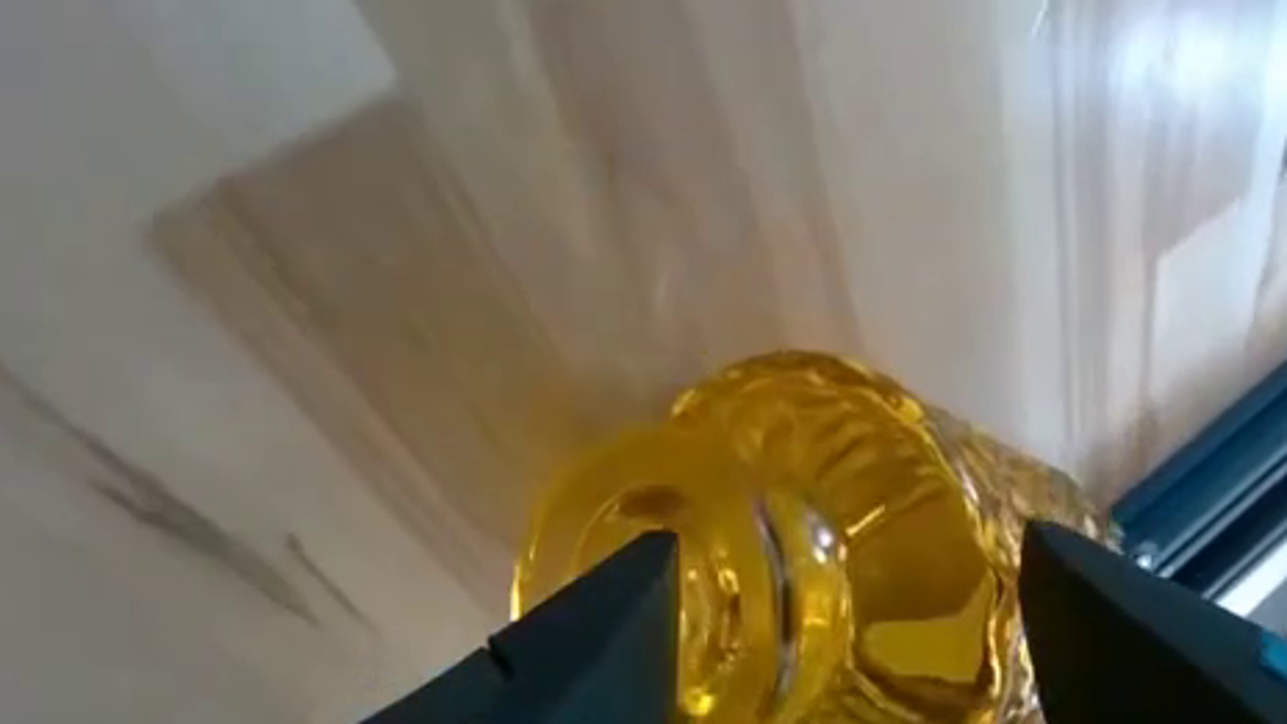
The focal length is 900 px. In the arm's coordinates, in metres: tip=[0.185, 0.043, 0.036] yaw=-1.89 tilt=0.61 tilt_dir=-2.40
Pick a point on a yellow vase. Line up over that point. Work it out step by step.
Yellow vase: pixel (841, 503)
Going straight down, the gripper lands at: (805, 509)
Gap right in the image ~ 0.005 m
Gap up in the image ~ 0.000 m
Image right, in the arm's axes = (cos(yaw), sin(yaw)) = (cos(-1.89), sin(-1.89)) = (-0.314, -0.949)
Image up, in the arm's axes = (-sin(yaw), cos(yaw)) = (0.949, -0.314)
Move = gap right * image right + gap up * image up = 0.005 * (-0.314, -0.949) + 0.000 * (0.949, -0.314) = (-0.002, -0.005) m
Target = tip + move = (0.185, 0.043) + (-0.002, -0.005) = (0.183, 0.038) m
Length of the move = sqrt((-0.002)**2 + (-0.005)**2) = 0.005 m
Lined up before the move (within 0.02 m)? 0.005 < 0.02, so yes
